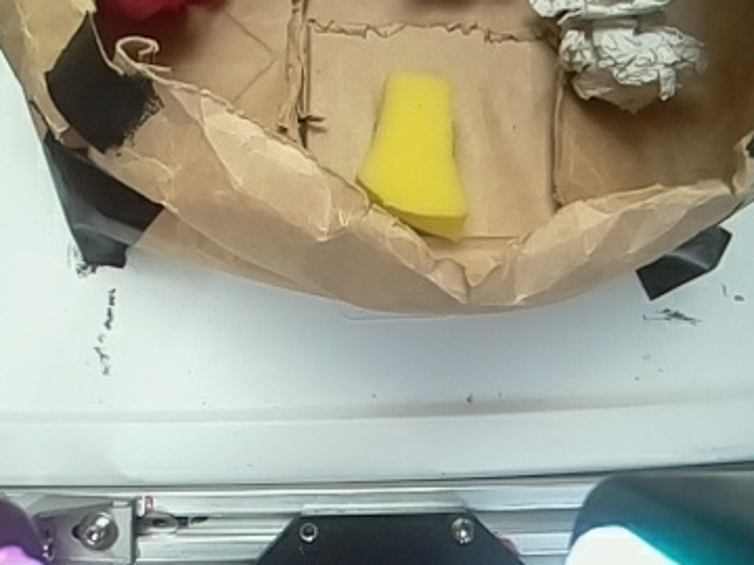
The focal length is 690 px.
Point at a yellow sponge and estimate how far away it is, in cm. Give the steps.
Pixel: (411, 160)
Edges: (365, 155), (455, 155)
Size in pixels = 455 - 365 = 90 px
True size ≈ 3.4 cm
Distance = focal length · true size / size in pixels = 690 · 3.4 / 90 = 26.1 cm
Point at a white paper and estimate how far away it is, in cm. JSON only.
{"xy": [616, 36], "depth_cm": 24.6}
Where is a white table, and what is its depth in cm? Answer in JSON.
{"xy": [386, 392], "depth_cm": 28.5}
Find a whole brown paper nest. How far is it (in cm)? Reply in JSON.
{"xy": [283, 204], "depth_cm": 17.2}
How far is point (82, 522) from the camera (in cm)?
28.4
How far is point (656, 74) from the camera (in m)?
0.241
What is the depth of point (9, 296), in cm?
29.8
